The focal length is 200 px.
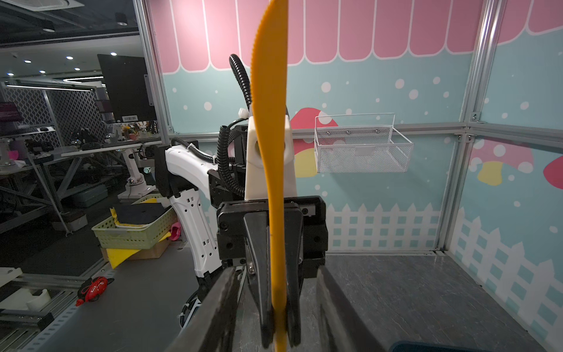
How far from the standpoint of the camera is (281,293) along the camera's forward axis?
0.101 m

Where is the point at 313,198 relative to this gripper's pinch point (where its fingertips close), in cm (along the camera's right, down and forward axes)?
(3.6, -2.4, 9.3)

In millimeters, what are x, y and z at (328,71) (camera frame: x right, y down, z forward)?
(170, -296, 641)

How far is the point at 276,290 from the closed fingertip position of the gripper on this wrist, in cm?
1.0

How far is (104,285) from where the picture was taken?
61.3 cm

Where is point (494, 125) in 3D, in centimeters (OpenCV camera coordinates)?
(60.8, -11.1, 54.9)

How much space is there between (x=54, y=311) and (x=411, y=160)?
119.4 cm

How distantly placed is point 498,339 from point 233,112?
892 millimetres

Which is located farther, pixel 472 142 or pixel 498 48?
pixel 472 142

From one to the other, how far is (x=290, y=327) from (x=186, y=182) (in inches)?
16.38

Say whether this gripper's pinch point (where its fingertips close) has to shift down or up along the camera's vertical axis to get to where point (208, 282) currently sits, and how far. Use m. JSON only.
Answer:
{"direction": "down", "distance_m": 0.195}

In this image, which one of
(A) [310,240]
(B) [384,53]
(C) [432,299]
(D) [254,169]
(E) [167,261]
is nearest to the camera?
(D) [254,169]

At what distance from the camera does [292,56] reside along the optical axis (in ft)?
2.095

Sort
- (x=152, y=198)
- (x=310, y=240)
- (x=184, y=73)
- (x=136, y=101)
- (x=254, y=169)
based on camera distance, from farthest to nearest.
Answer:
(x=152, y=198), (x=136, y=101), (x=184, y=73), (x=310, y=240), (x=254, y=169)

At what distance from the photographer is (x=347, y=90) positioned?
0.651 meters

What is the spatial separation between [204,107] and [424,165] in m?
0.802

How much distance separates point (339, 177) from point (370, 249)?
1.066 ft

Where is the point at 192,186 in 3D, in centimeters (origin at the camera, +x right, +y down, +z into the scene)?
(-20.0, 4.1, 47.0)

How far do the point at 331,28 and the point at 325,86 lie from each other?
15.7cm

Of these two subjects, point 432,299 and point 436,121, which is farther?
point 436,121

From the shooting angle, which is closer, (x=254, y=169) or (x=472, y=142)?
(x=254, y=169)

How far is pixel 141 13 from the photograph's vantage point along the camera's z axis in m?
0.613

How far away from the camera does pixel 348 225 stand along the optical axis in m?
0.781

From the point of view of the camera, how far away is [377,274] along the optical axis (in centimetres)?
63.2

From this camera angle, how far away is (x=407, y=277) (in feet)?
2.012

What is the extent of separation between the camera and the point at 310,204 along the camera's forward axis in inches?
7.35

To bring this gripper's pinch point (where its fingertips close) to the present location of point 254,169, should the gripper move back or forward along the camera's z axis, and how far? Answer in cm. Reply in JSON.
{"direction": "forward", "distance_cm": 7.0}
